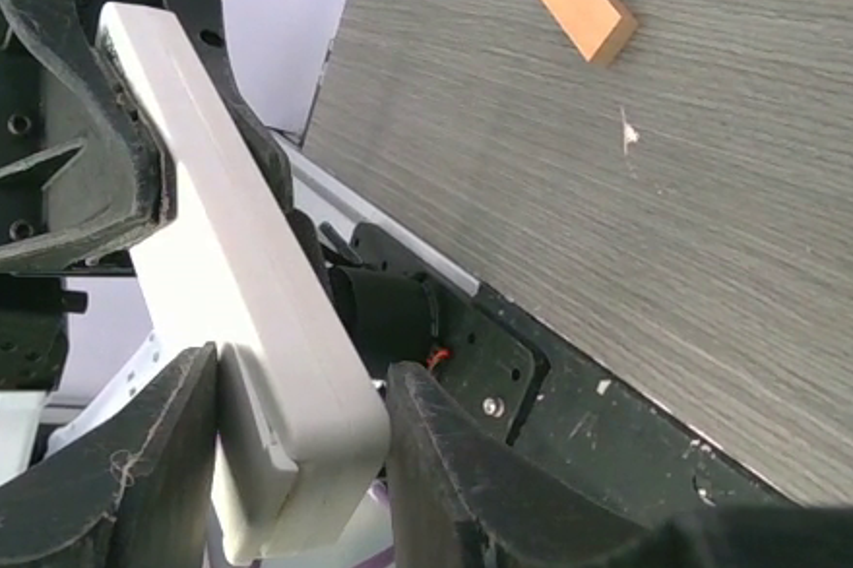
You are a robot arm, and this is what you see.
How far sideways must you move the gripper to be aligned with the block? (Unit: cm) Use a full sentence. Measured sideways from the fingers, the position of the block is 13.2 cm right.
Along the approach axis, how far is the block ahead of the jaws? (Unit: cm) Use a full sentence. Measured along the approach axis, the fingertips are short of the block by 26.3 cm.
